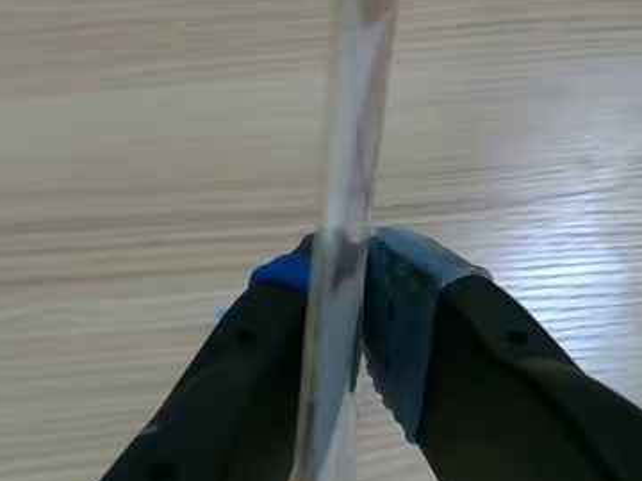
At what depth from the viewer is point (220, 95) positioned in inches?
10.85

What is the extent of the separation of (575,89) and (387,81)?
0.07 metres

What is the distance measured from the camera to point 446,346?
0.10 metres

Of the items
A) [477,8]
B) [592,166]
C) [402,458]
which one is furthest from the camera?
[477,8]

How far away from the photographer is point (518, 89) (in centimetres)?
27.0

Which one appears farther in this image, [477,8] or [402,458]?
[477,8]

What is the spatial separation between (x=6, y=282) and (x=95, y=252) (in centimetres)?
3.2

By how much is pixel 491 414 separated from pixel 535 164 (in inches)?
7.20

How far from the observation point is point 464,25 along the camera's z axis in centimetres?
28.6

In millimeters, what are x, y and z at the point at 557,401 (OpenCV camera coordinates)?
(25, 17, 76)

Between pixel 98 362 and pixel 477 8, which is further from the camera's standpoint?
pixel 477 8

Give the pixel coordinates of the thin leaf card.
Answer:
[366,43]

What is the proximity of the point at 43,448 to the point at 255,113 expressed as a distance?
14.0cm

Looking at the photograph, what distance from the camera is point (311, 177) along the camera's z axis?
25.5 cm

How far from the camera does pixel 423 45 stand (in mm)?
281

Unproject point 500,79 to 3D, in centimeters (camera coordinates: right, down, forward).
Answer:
(6.9, -6.3, 27.3)

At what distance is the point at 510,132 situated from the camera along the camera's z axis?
0.855 feet

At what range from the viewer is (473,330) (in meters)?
0.09
